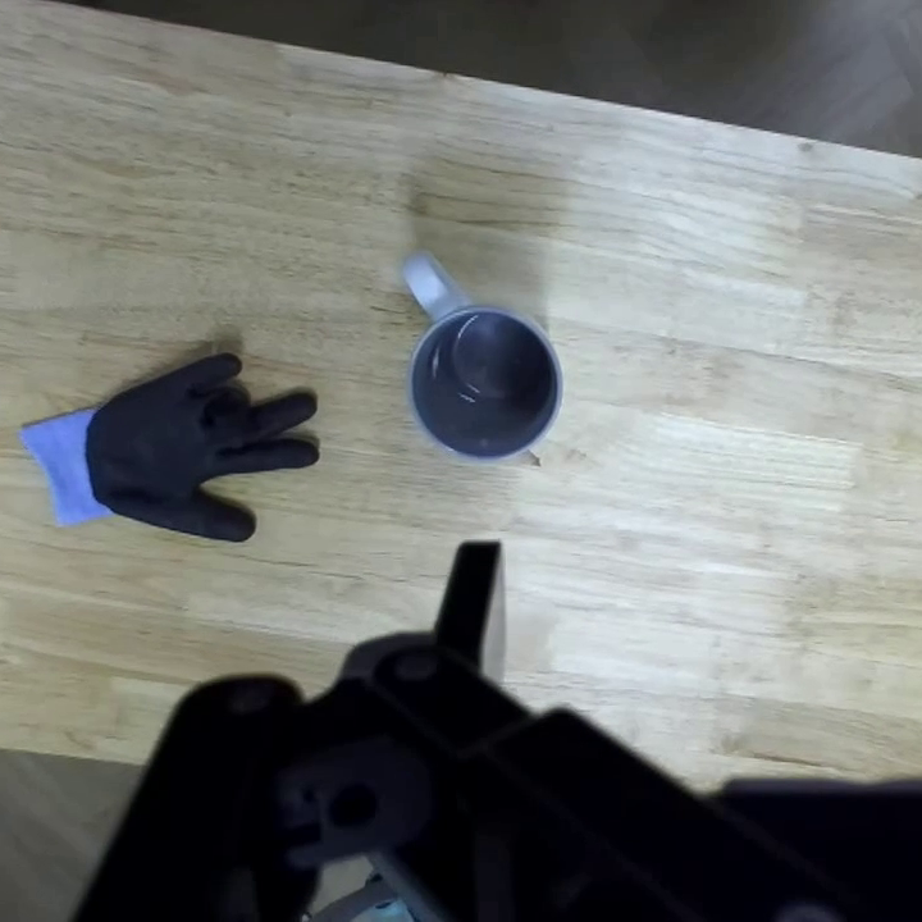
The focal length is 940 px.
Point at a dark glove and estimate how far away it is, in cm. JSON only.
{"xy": [170, 448], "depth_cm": 61.5}
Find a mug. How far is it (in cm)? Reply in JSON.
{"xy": [484, 379], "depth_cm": 61.2}
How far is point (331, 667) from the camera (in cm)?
68.1
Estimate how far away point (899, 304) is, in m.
0.625
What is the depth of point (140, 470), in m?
0.619
